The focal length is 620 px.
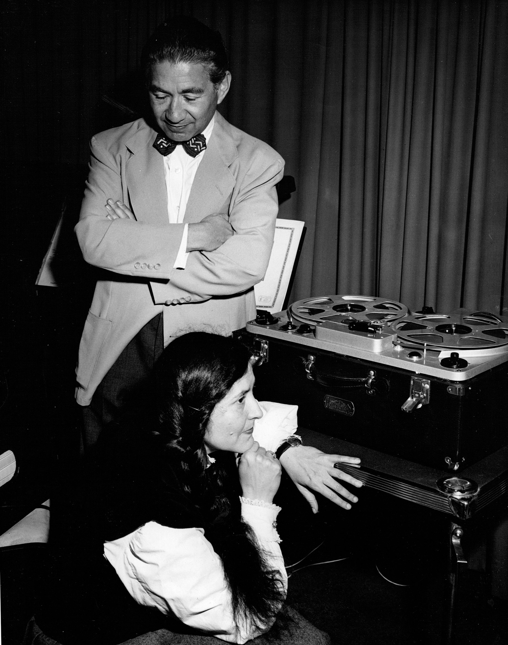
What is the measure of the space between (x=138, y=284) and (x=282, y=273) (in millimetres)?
621

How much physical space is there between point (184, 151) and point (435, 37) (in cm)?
103

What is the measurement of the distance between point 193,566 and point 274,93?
2134 mm

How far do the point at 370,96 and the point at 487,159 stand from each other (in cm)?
53

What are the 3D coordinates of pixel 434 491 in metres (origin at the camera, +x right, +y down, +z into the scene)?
(0.41, 0.38, 1.38)

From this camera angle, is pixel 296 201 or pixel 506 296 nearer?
pixel 506 296

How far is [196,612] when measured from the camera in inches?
47.1

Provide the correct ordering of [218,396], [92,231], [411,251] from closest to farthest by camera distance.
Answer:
[218,396]
[92,231]
[411,251]

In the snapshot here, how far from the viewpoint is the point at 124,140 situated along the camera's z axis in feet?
6.89

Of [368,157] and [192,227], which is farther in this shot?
[368,157]

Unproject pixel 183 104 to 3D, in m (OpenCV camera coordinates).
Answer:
(-0.22, -0.67, 1.88)

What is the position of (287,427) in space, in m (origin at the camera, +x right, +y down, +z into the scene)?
(0.09, 0.29, 1.72)

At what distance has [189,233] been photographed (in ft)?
6.36

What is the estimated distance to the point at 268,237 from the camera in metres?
2.01

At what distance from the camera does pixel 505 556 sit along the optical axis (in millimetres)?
2301

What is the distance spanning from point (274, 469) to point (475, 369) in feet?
1.73

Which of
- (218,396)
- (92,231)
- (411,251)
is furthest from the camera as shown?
(411,251)

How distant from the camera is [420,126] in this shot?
2.29 meters

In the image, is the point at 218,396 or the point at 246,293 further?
the point at 246,293

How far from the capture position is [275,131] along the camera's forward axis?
272 cm

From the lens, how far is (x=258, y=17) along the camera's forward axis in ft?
8.86

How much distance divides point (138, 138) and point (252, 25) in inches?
39.7

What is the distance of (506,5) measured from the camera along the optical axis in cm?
206
